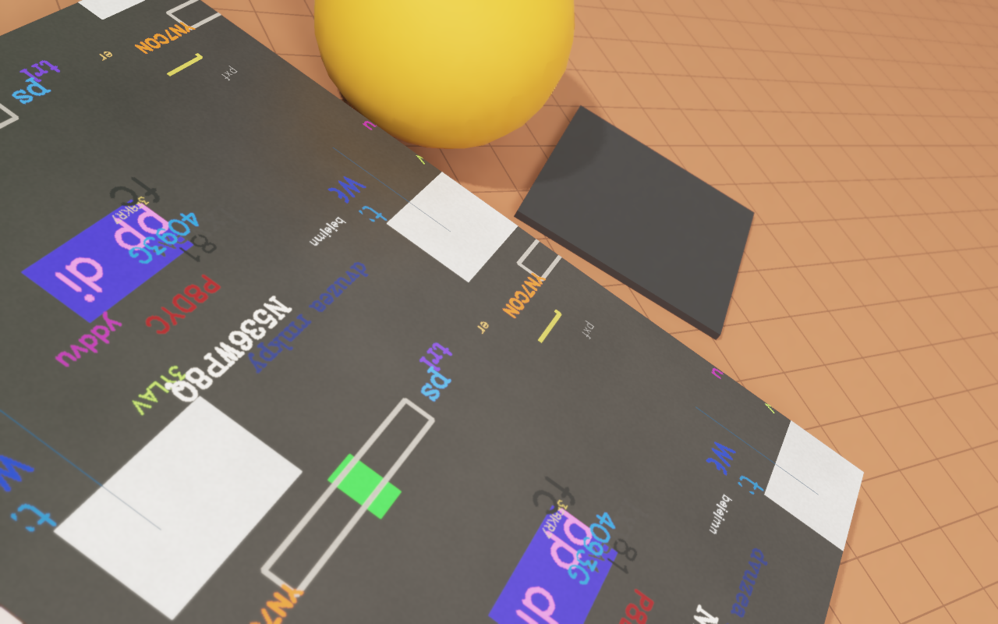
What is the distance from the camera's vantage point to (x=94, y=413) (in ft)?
0.572

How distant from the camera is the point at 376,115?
0.261 meters

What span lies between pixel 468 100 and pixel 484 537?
0.353 feet

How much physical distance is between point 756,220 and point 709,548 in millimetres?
146

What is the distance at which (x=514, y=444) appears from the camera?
8.18 inches

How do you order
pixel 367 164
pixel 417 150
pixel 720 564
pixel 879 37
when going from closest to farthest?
pixel 720 564 < pixel 367 164 < pixel 417 150 < pixel 879 37

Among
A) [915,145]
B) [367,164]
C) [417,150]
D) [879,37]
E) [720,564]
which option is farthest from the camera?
[879,37]

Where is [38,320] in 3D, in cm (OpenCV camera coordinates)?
(-7.7, 0.2, 18.1)

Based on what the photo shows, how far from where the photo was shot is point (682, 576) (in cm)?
20.4

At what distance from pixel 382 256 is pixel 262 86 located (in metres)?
0.053

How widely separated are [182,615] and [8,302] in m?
0.062

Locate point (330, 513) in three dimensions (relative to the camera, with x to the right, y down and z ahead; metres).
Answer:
(-0.028, 0.034, 0.181)

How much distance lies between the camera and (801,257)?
0.329 meters

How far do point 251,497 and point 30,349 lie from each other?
0.044 meters

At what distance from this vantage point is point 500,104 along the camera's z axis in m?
0.255

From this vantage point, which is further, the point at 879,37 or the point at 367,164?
the point at 879,37

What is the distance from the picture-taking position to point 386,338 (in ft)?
0.694

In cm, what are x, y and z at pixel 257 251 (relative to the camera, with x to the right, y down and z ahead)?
(-4.7, -1.2, 21.2)

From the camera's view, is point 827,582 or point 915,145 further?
point 915,145

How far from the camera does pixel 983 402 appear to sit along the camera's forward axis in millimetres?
319

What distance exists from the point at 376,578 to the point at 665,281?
0.138 meters

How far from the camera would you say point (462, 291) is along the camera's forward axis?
0.753ft
